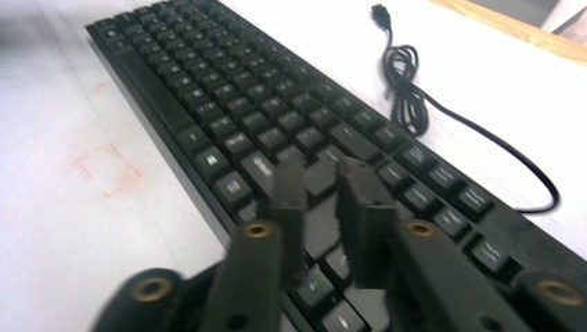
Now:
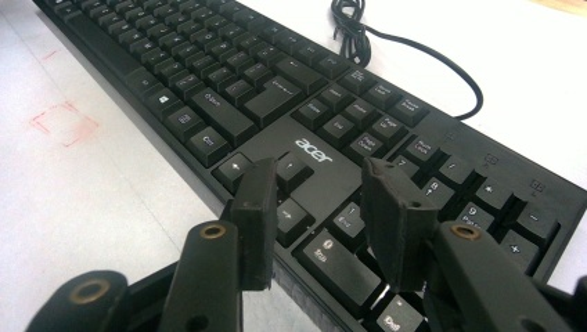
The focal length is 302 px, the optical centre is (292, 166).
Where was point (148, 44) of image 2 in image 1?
[197, 92]
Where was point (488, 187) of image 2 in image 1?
hidden
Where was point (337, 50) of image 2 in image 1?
[388, 111]
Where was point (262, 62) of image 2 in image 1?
[314, 126]
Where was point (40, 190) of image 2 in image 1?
[79, 246]
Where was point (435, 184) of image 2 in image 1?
hidden
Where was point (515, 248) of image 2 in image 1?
out of view
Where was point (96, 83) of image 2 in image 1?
[140, 125]
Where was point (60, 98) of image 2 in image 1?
[104, 139]
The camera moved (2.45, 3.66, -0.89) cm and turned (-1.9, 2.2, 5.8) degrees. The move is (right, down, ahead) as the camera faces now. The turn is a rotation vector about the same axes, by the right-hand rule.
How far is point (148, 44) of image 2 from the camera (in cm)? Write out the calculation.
In image 1: (197, 92)
Lens distortion: small
With the camera's turn undone = (197, 92) rotated by (1.9, -2.2, -5.8) degrees = (176, 91)
Disparity in y = 91 - 44 = 47 px
Pixels from centre = 91 - 166 = -75 px
Depth = (focal length × move down - pixels from centre × move ahead) / disparity = (302 × 3.66 - (-75) × (-0.89)) / 47 = (1105.32 - 66.75) / 47 = 1038.57 / 47 = 22.1 cm
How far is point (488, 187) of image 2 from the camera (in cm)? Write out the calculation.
In image 1: hidden, so can't triangulate
Estimated depth ≈ 14.1 cm
